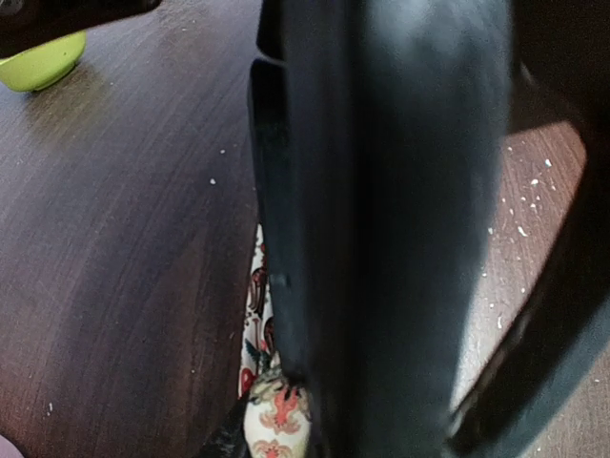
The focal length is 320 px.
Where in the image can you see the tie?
[272, 415]

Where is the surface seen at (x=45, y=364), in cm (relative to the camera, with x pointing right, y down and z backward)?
(-11.7, 5.4, -9.9)

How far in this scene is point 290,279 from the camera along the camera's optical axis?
7.0 cm

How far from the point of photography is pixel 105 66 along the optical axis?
0.228m

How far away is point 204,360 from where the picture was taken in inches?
4.26

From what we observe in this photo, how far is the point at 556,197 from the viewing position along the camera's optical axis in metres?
0.161

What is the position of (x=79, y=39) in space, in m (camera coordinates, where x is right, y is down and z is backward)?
(-0.224, -0.191, -0.210)

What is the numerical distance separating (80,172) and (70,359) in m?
0.112

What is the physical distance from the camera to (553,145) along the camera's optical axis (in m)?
0.191

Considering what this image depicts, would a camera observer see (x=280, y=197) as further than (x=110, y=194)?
No

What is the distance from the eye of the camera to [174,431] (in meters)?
0.093

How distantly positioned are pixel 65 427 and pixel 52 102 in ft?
0.856

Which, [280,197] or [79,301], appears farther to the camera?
[79,301]

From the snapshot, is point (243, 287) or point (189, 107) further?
point (189, 107)

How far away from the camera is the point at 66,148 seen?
168 mm

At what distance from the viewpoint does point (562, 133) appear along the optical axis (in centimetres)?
20.3

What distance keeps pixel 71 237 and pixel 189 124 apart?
9.5 centimetres
